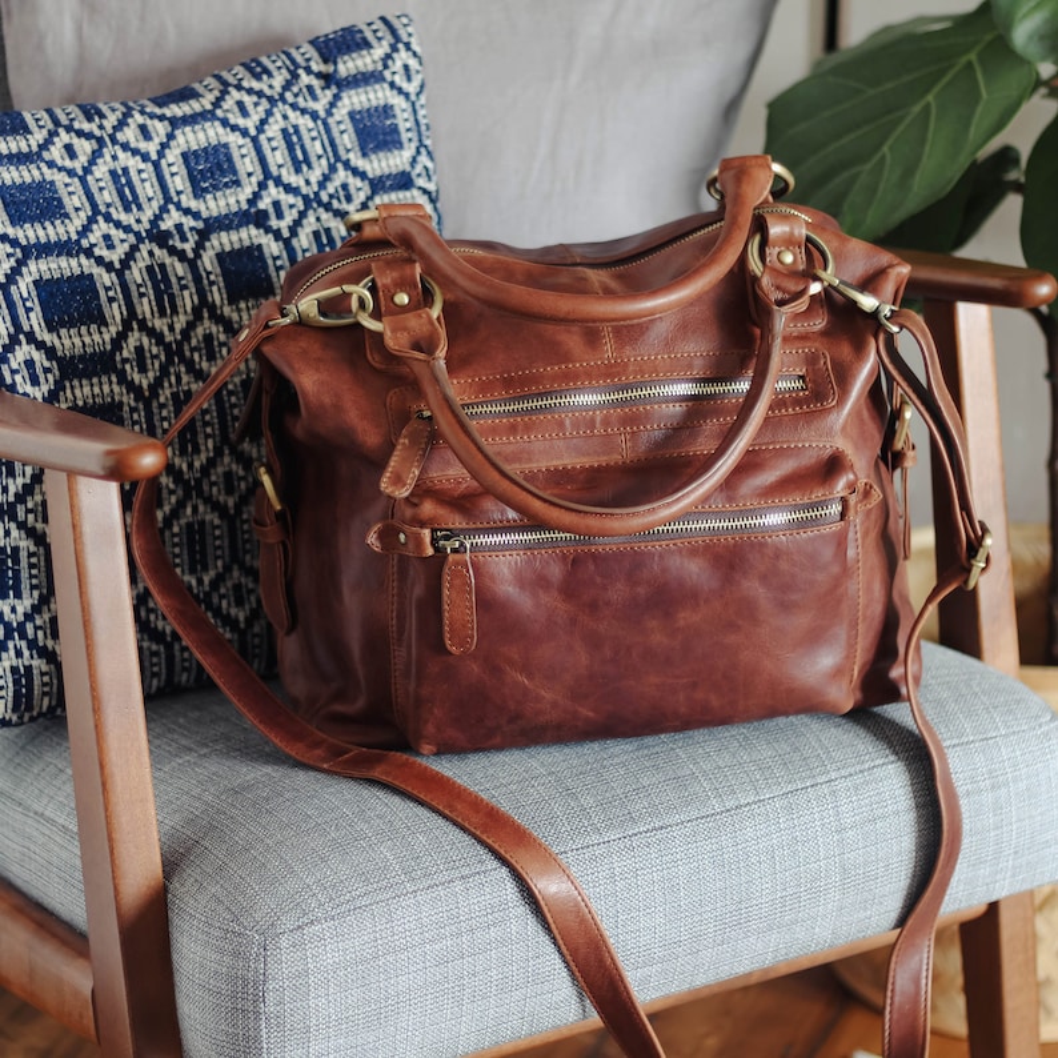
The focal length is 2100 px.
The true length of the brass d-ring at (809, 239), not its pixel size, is 0.2 feet.
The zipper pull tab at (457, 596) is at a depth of 4.1 feet.
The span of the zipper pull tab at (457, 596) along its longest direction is 0.2 feet.
